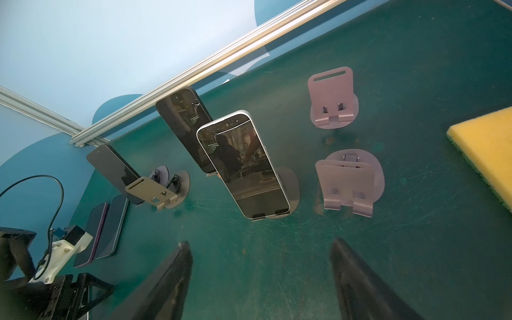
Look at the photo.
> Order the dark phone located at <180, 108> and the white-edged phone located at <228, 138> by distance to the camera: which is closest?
The white-edged phone
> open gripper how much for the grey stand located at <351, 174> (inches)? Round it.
About 4 inches
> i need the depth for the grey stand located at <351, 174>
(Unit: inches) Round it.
About 8 inches
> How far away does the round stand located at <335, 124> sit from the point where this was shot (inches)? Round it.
About 12 inches
